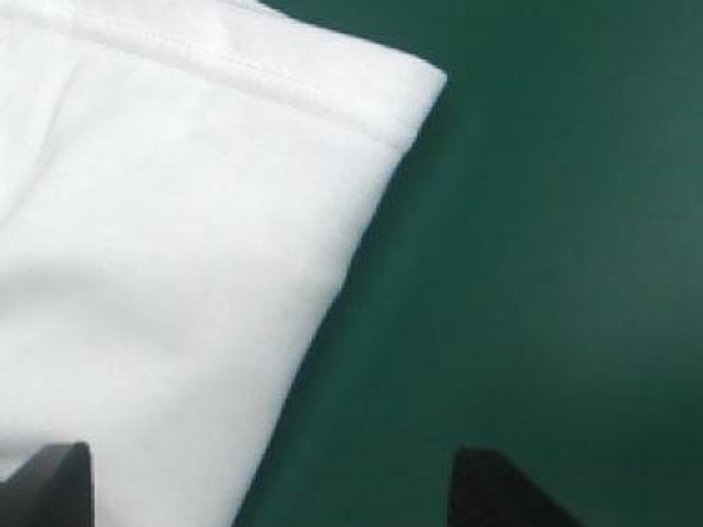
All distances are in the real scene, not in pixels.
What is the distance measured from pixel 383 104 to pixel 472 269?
4.6 cm

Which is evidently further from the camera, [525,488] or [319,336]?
[319,336]

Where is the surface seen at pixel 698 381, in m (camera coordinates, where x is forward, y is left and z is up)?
(0.202, -0.072, -0.025)

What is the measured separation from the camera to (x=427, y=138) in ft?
0.76

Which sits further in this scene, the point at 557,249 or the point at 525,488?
the point at 557,249

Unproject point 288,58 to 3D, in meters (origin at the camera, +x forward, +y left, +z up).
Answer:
(0.238, 0.016, 0.053)

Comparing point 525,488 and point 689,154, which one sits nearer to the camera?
point 525,488

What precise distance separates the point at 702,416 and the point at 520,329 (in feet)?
0.14

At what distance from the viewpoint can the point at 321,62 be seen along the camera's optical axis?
234 millimetres

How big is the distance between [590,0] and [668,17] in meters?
0.02

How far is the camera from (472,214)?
0.22 metres

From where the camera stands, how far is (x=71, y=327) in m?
0.25

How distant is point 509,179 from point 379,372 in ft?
0.18

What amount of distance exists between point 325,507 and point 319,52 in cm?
11.5

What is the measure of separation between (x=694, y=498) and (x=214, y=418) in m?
0.11

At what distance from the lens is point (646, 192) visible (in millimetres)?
211

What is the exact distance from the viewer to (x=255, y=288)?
0.757 ft

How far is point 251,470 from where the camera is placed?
0.24m

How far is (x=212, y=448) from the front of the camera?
0.770ft

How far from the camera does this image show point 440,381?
0.730 feet

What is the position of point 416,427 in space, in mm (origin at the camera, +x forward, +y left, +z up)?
(224, -15, -40)
